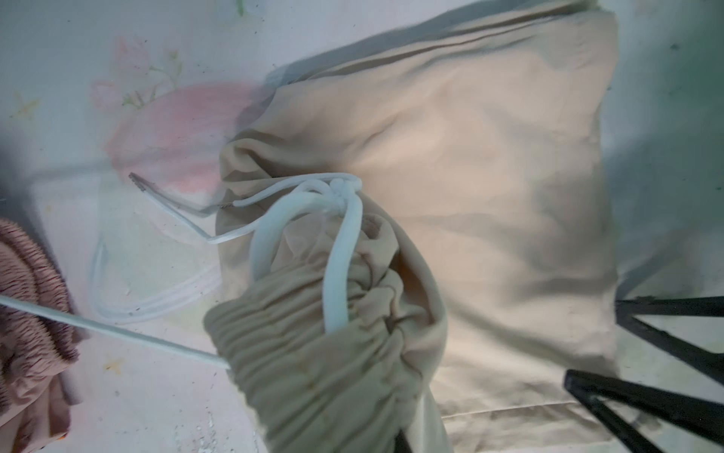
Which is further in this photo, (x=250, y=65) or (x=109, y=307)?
(x=109, y=307)

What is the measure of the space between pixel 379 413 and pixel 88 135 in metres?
0.286

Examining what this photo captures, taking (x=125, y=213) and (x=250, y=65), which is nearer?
(x=250, y=65)

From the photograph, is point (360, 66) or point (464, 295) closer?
point (360, 66)

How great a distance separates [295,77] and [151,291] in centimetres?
21.1

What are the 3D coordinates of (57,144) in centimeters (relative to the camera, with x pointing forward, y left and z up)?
(20.5, 23.9, 7.7)

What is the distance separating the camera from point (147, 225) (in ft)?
0.709

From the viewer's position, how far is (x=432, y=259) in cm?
21.1

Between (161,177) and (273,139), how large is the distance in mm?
99

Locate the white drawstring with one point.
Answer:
[340,251]

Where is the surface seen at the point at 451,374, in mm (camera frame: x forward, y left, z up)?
(230, -89, -109)

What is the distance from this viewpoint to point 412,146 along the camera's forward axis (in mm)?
196

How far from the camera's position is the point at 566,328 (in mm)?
212

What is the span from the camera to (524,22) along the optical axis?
0.172 metres

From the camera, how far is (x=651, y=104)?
18.7 cm

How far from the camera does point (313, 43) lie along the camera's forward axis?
18.6cm

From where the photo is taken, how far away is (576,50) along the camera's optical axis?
6.75 inches

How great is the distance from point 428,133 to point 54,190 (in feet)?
1.017
